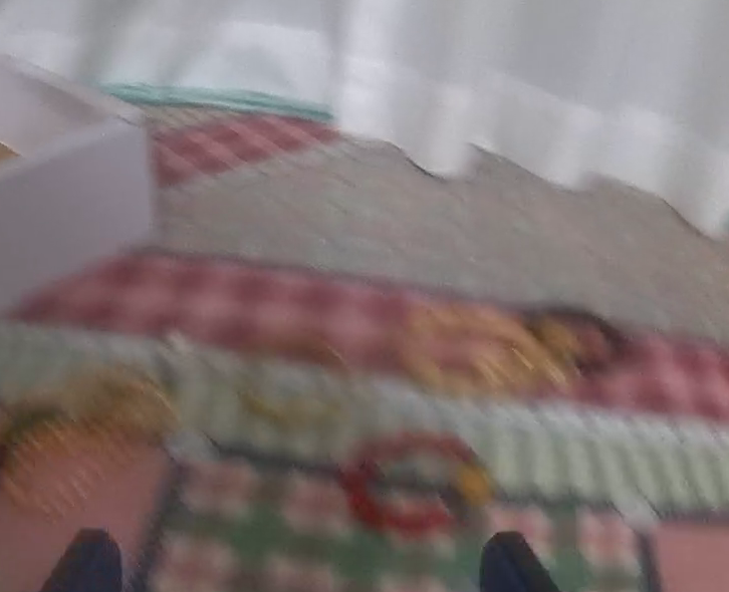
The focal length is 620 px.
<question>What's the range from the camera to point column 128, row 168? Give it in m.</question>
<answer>0.405</answer>
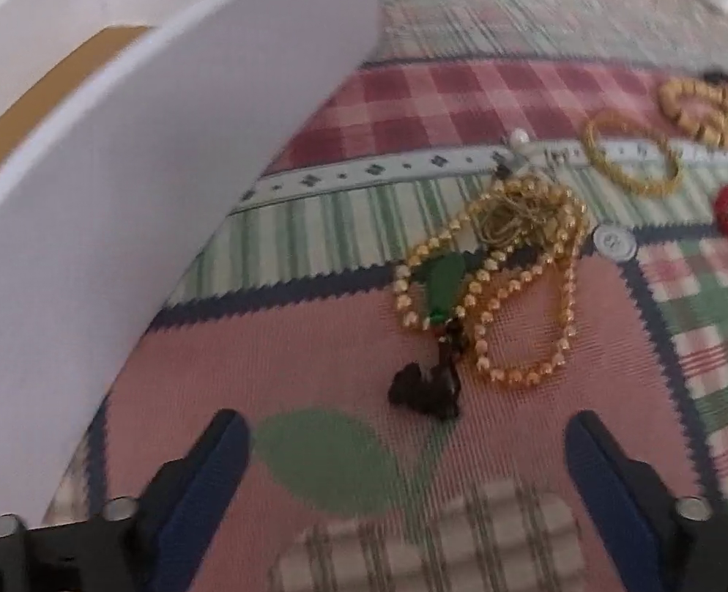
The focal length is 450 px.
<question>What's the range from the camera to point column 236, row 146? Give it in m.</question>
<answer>0.196</answer>
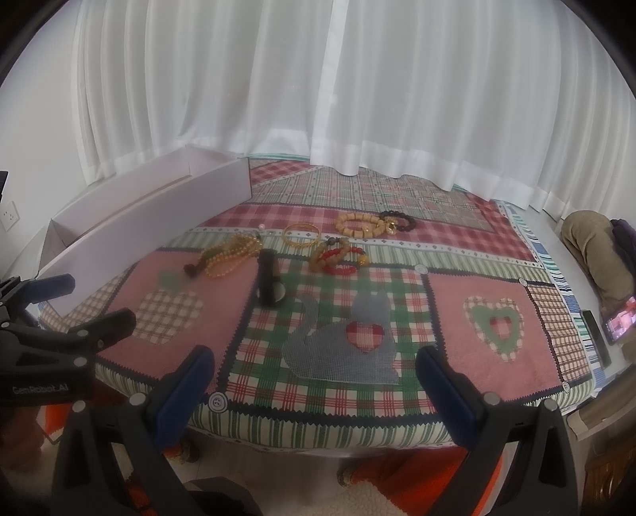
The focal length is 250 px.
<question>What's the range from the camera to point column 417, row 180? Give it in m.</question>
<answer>0.651</answer>
